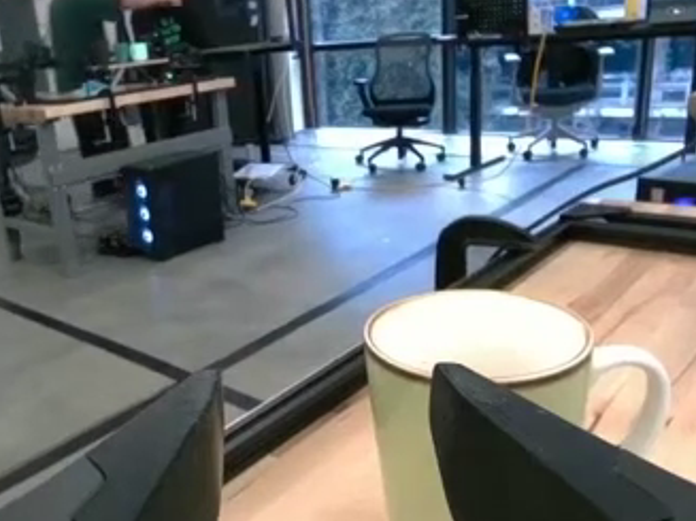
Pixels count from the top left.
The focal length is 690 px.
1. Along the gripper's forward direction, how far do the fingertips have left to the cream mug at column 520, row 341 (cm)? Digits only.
15.9
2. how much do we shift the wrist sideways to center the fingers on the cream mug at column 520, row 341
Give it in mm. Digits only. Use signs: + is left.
-96
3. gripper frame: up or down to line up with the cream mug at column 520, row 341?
down
